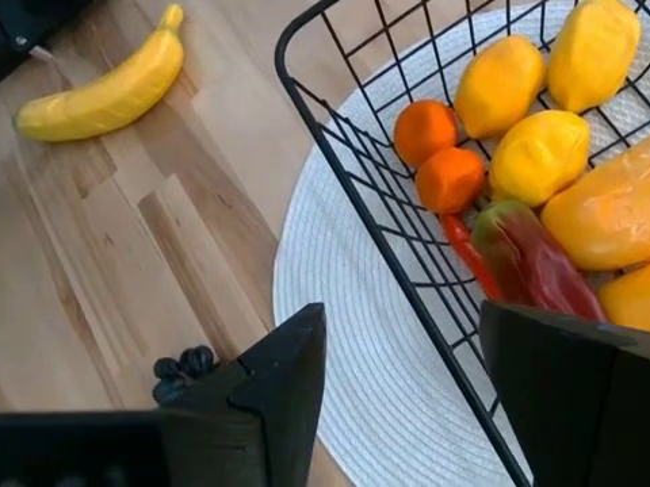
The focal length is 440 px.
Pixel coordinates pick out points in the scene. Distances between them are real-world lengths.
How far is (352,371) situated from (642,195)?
19.9 cm

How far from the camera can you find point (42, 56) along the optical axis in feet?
1.481

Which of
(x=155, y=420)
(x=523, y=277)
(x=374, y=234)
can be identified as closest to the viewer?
(x=155, y=420)

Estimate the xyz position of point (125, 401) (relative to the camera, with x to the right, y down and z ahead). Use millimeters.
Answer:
(-152, 121, 349)

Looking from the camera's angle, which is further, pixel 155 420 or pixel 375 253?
pixel 375 253

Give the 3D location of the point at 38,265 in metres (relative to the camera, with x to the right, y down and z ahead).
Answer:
(-0.252, 0.020, 0.410)

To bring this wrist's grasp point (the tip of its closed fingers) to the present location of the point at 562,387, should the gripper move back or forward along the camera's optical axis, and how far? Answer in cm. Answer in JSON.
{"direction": "back", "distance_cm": 4.0}

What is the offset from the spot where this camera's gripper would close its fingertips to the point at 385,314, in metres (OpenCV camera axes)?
(0.021, 0.029, 0.186)

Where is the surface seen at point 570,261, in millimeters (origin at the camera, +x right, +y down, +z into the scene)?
(136, 10, 231)

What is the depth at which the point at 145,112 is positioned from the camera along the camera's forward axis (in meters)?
0.405

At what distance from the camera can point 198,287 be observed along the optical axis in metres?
0.349

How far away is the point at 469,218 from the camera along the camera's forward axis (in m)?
0.285

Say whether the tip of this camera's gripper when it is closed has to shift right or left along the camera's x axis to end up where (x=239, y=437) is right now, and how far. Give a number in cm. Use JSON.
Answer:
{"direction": "left", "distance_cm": 3.0}

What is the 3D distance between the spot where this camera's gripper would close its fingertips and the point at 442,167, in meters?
0.177

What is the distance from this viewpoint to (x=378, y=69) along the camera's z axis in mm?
332

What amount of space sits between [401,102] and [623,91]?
0.148 metres

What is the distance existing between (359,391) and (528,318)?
22.3 centimetres

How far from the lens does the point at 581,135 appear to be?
9.43 inches

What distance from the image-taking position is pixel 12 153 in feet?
1.479

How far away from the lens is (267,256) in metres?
0.335

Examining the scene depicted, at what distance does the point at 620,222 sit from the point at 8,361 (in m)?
0.475

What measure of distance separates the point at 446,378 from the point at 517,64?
198 mm

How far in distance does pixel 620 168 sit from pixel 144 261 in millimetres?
345

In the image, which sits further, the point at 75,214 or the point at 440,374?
the point at 75,214

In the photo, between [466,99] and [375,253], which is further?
[375,253]

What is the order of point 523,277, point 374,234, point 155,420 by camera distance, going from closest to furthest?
point 155,420 → point 374,234 → point 523,277

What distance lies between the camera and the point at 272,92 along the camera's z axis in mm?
364
